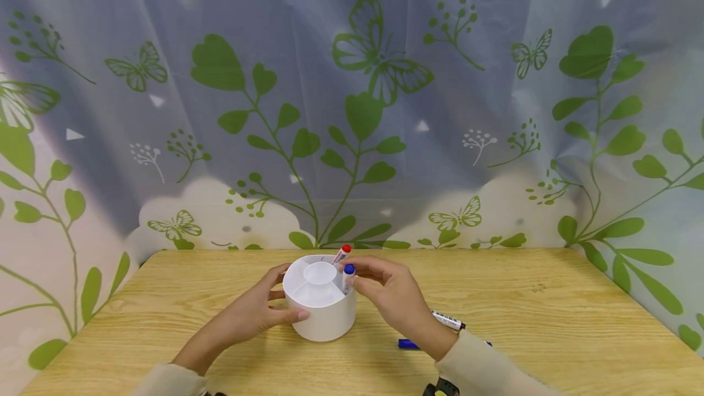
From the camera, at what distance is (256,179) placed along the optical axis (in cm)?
53.1

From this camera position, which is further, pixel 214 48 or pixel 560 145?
pixel 560 145

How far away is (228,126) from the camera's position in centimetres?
47.0

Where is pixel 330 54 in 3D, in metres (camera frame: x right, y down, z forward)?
(-0.032, -0.231, 0.400)

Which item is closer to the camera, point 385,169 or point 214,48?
point 214,48

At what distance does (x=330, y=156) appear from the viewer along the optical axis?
0.499 meters

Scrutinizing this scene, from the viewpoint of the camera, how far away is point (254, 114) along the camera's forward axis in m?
0.456

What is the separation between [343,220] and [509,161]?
0.347 meters

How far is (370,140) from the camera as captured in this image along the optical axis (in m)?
0.477

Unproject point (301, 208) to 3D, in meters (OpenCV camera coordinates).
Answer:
(-0.105, 0.024, 0.574)

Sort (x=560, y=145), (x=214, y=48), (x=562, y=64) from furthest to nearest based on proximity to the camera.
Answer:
(x=560, y=145) > (x=562, y=64) > (x=214, y=48)

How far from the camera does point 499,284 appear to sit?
0.558m

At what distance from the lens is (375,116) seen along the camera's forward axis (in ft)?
1.506

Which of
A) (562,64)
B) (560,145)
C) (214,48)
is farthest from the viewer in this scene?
(560,145)

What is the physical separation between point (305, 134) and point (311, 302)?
0.301 metres

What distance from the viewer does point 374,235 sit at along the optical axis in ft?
2.068

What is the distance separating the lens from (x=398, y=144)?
1.596 ft

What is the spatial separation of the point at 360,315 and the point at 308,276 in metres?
0.143

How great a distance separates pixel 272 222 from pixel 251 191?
0.302 feet

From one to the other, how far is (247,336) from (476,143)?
49.4cm

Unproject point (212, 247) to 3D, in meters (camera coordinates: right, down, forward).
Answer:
(-0.327, 0.130, 0.649)

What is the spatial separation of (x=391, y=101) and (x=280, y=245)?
42.6 centimetres
